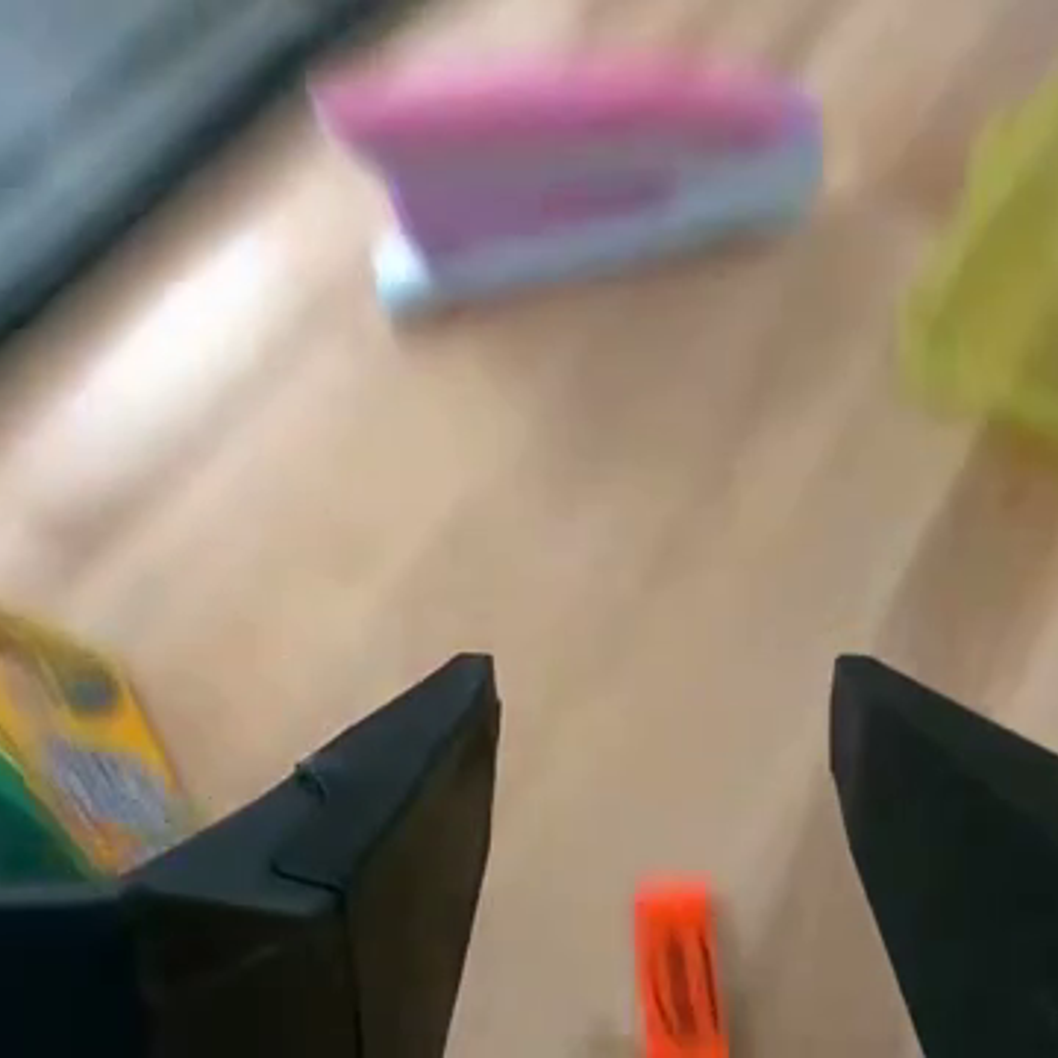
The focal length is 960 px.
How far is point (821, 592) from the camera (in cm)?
28.9
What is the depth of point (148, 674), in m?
0.288
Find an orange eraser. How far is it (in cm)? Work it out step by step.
Pixel: (677, 968)
Opposite edges: (639, 973), (715, 965)
Apparent size = √((715 − 639)² + (973 − 965)²) = 76 px
Physical size ≈ 1.9 cm
Distance = focal length × physical size ÷ apparent size = 960 × 1.9 ÷ 76 = 24.0 cm
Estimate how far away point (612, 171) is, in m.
0.314
